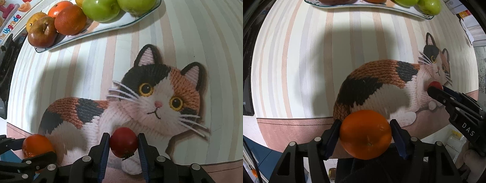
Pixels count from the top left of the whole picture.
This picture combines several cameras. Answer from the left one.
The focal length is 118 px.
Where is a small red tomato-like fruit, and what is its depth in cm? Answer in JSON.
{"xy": [123, 142], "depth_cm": 10.4}
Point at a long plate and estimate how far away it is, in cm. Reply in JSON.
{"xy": [139, 19], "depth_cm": 11.7}
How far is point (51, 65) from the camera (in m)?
0.187
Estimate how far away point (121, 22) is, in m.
0.145
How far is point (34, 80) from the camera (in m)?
0.200
